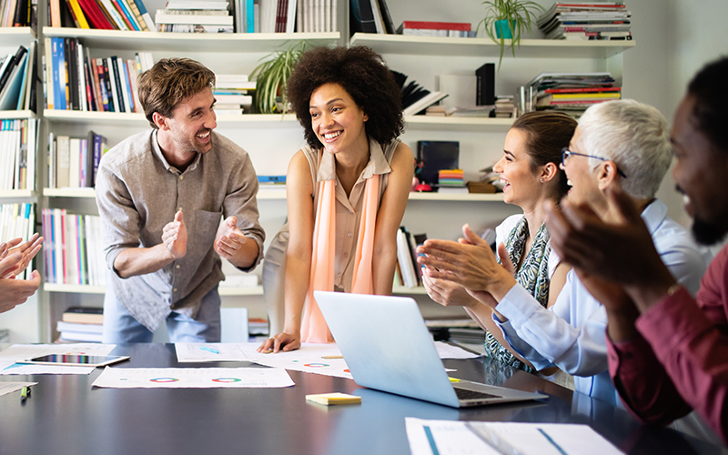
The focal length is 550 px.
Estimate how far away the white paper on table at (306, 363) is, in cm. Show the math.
Endpoints: (249, 349), (346, 362)
Physical size: about 25.1 cm
Apparent size = sqrt((346 - 249)^2 + (362 - 349)^2) = 98 px
Distance from the camera = focal length * physical size / apparent size = 550 * 25.1 / 98 = 140.9 cm
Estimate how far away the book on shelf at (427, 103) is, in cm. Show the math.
Endpoints: (403, 115), (443, 92)
Physical size: about 24.8 cm
Apparent size = sqrt((443 - 403)^2 + (115 - 92)^2) = 46 px
Distance from the camera = focal length * physical size / apparent size = 550 * 24.8 / 46 = 296.5 cm
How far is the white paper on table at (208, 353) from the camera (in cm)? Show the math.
Endpoints: (176, 352), (245, 352)
Physical size: about 18.6 cm
Apparent size = 245 - 176 = 69 px
Distance from the camera = focal length * physical size / apparent size = 550 * 18.6 / 69 = 148.3 cm
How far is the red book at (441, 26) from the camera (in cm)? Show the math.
Endpoints: (402, 24), (471, 27)
Physical size: about 36.8 cm
Apparent size = sqrt((471 - 402)^2 + (27 - 24)^2) = 69 px
Distance from the camera = focal length * physical size / apparent size = 550 * 36.8 / 69 = 293.3 cm
